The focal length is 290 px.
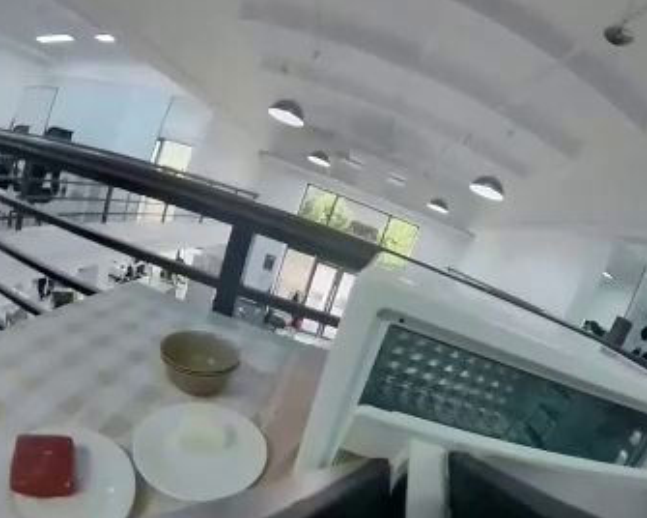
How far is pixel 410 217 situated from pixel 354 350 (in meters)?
6.353

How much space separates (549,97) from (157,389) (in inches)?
177.02

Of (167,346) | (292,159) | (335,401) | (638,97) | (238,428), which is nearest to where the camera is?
(335,401)

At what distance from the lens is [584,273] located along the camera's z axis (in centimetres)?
281.7

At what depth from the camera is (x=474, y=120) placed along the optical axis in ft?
13.547

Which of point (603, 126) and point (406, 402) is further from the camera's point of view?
point (603, 126)

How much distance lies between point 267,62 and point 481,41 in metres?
3.521

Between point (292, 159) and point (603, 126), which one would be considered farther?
point (292, 159)

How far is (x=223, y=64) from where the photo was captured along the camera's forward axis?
4.474m

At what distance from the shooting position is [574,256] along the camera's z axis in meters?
3.094

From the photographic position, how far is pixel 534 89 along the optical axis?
2887 millimetres

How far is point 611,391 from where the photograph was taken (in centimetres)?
13.0

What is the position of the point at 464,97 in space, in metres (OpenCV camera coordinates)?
(1.890, -2.452, 3.736)

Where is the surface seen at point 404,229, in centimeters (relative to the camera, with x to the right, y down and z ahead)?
(172.9, -68.6, 621.7)

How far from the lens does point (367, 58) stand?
3969 mm

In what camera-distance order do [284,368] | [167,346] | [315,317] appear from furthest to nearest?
[315,317]
[284,368]
[167,346]

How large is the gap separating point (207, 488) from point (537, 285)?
480.3cm

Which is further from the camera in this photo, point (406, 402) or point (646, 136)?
point (646, 136)

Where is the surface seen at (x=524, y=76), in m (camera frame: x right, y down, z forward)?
(2.256, -2.390, 2.799)

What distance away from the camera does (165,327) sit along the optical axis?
562mm

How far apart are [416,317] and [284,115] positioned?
4.377 metres

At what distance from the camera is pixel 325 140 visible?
236.57 inches

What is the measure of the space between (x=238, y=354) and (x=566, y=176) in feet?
17.482
